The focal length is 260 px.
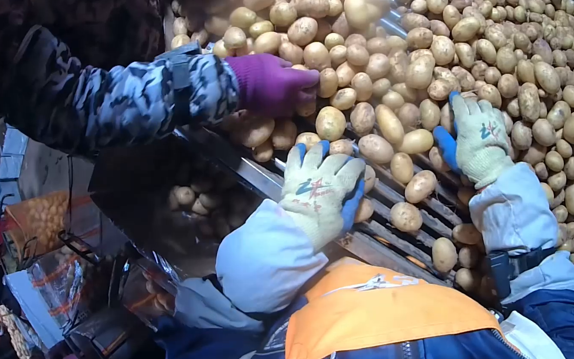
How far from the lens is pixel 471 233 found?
1.191ft

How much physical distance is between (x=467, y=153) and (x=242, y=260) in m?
0.33

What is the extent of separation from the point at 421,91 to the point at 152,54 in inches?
19.49

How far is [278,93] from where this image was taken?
33.2 cm

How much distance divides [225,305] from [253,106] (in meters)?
0.26

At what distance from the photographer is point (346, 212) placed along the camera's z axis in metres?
0.34

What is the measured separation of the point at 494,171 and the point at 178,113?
41.4 centimetres

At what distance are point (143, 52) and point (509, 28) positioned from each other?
0.72 m

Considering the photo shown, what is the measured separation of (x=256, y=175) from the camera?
403 mm

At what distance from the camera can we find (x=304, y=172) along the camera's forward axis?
348 mm

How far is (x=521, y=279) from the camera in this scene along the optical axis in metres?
0.22

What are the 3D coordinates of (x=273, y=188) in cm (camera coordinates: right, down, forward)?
(-2.0, 1.3, 39.9)

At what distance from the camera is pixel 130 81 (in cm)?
23.8

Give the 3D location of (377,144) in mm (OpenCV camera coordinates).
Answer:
(142, -55, 392)

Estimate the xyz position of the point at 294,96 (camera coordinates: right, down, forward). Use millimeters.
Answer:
(9, -115, 350)

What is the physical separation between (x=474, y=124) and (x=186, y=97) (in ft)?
1.26

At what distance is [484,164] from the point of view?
0.936 feet

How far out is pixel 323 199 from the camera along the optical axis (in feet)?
1.05
